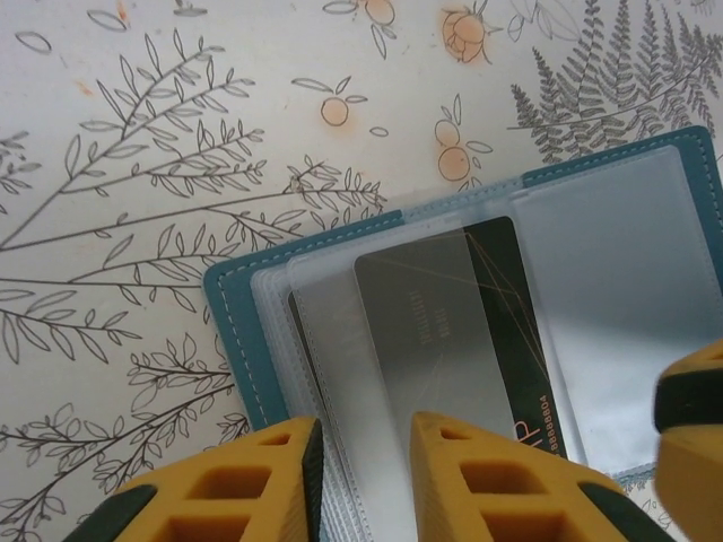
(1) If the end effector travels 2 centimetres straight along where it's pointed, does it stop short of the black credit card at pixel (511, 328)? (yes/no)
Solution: Yes.
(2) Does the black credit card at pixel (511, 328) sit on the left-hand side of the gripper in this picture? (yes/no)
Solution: No.
